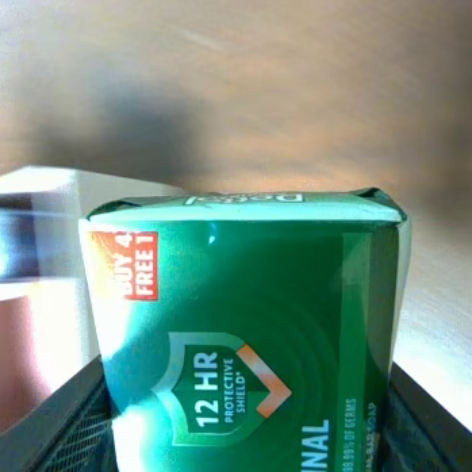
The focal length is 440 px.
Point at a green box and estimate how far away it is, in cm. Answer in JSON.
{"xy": [245, 283], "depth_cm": 7.0}
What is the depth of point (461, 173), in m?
0.203
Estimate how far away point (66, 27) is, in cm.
37.3
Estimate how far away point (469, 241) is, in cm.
20.0
